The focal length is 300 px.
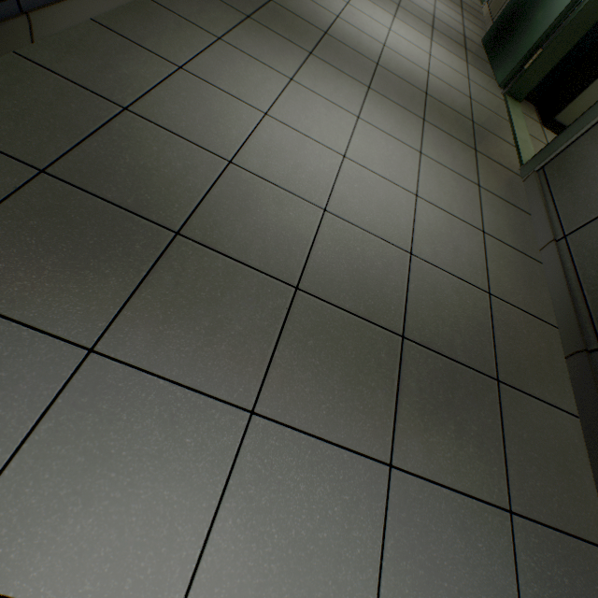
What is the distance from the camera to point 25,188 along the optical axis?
3.32 ft

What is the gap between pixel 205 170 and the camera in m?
1.33

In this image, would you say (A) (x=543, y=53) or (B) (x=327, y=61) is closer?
(B) (x=327, y=61)

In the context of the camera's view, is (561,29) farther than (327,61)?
Yes

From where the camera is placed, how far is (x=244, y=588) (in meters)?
0.74

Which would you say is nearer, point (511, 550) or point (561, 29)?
point (511, 550)

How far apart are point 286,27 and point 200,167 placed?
1.82 meters

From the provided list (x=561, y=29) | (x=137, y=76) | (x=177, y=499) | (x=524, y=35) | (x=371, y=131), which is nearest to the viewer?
(x=177, y=499)

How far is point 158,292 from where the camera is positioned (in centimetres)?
100

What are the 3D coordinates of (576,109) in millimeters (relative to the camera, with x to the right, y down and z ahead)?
(2932, -2002, 3164)

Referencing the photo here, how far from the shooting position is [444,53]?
339 centimetres

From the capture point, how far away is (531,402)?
1.35m

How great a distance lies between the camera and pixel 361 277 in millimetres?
1350

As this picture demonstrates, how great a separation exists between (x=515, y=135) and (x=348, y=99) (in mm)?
1895

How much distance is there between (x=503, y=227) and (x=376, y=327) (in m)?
1.42

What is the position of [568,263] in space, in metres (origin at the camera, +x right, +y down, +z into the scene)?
(1.63, -0.21, 1.81)

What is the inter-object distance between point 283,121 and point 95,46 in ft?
3.16

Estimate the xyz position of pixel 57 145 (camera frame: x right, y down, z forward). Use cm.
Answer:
(-91, -58, 113)

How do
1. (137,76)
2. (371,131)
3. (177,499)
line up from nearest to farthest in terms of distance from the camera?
1. (177,499)
2. (137,76)
3. (371,131)

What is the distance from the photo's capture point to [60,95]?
1.25 metres

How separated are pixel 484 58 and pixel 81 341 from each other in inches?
213

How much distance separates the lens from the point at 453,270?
161cm

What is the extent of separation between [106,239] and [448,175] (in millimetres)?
2118
